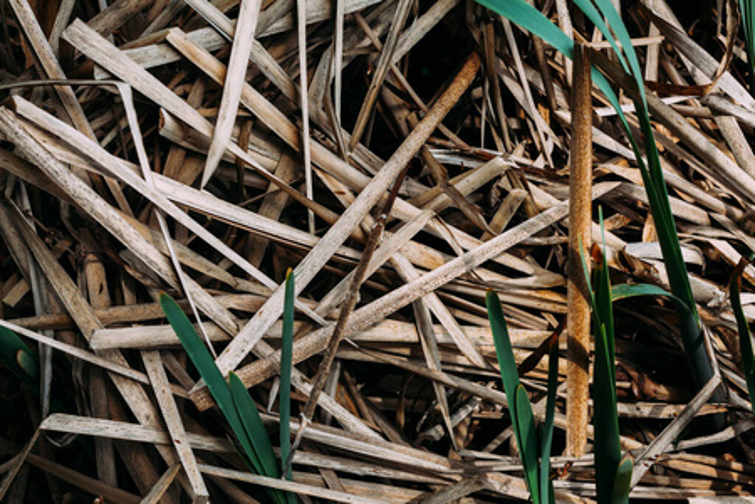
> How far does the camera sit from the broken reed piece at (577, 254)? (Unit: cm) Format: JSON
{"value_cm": 86.9}
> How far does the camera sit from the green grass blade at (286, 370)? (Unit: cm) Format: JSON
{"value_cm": 79.0}
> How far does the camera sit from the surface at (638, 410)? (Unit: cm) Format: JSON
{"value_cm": 94.6}
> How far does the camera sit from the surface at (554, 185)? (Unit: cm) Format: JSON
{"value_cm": 101.3}
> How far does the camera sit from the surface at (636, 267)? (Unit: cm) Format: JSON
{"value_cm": 95.6}
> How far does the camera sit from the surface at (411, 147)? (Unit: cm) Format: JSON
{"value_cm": 95.7}
